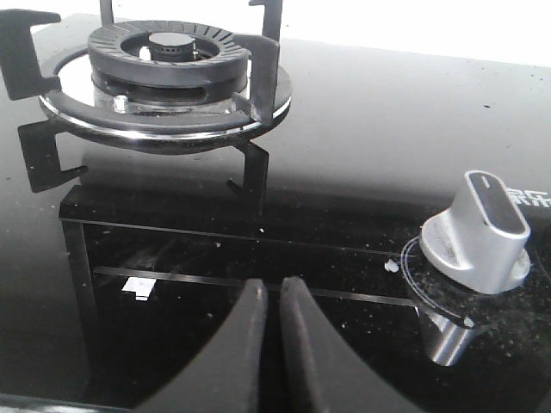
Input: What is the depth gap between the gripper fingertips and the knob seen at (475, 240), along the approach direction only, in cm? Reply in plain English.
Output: That'd be 4.2 centimeters.
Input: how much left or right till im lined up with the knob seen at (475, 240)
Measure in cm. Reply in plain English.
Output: Should be 7.4 centimeters right.
